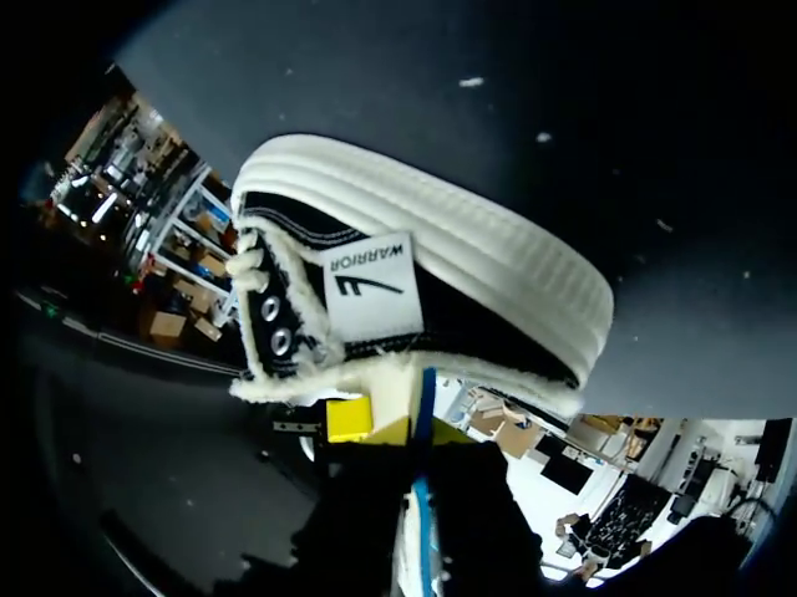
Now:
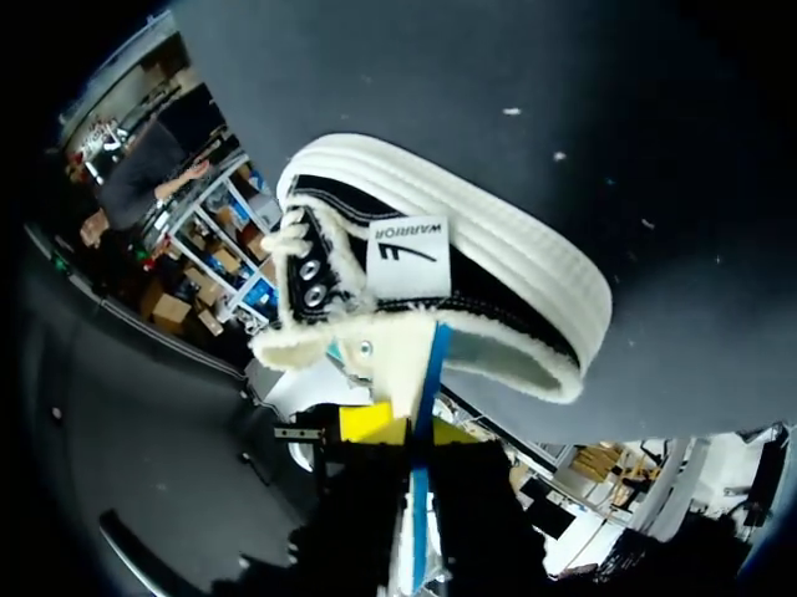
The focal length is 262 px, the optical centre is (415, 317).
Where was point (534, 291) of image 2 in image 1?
[520, 310]
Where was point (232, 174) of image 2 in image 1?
[204, 180]
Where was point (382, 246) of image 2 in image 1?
[340, 280]
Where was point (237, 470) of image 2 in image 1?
[256, 468]
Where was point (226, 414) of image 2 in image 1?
[238, 416]
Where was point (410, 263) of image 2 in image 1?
[373, 297]
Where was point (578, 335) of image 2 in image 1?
[574, 352]
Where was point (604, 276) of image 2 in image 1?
[604, 277]
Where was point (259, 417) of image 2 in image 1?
[271, 412]
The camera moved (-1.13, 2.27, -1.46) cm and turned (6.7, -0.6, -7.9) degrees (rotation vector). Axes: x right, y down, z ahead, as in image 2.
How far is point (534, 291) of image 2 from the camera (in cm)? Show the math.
Same point in image 1: (520, 310)
Lens distortion: too large to triangulate
Estimated depth ≈ 9.4 cm
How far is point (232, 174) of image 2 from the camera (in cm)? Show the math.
Same point in image 1: (204, 180)
Lens distortion: too large to triangulate
Estimated depth ≈ 194.0 cm
